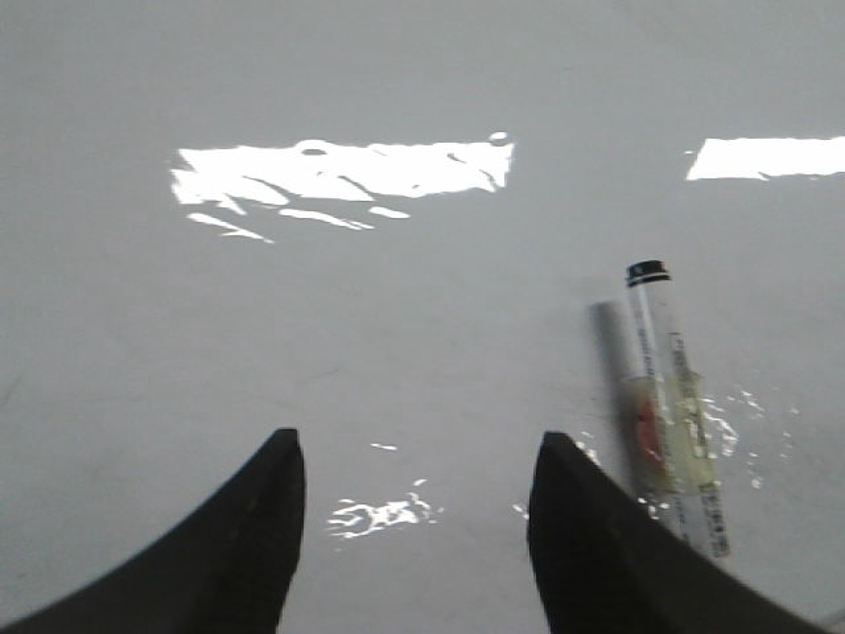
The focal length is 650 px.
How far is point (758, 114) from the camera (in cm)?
33.6
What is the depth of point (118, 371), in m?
0.192
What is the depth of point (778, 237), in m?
0.316
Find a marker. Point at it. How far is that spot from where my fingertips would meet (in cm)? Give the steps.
Where the fingertips would meet: pixel (420, 475), depth ~ 11.6 cm
Marker: pixel (679, 472), depth ~ 23.2 cm
Forward = object depth - fingertip depth = 23.2 - 11.6 = 11.6 cm
Right of the fingertips ~ 9.1 cm
Down from the fingertips ~ 3.1 cm
Distance = sqrt(forward**2 + right**2 + down**2) = sqrt(11.6**2 + 9.1**2 + 3.1**2) = 15.1 cm
